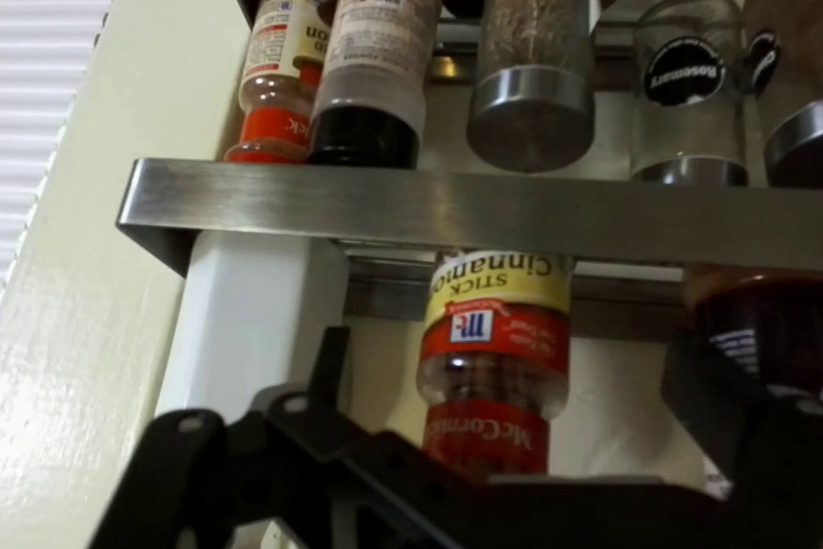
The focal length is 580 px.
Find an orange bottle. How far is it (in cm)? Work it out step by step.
Position in the image: (495, 349)
Edge pixels: (419, 363), (569, 365)
Apparent size = sqrt((569 - 419)**2 + (365 - 363)**2) = 150 px
Physical size ~ 4.3 cm
Distance from the camera = focal length * physical size / apparent size = 580 * 4.3 / 150 = 16.6 cm
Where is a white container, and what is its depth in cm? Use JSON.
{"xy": [241, 325], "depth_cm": 19.2}
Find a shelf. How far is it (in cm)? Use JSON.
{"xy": [424, 210], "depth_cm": 17.7}
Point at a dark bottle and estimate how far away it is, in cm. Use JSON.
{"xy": [780, 333], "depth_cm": 16.7}
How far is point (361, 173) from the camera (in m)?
0.183
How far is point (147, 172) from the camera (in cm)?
19.1
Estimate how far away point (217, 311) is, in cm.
19.4
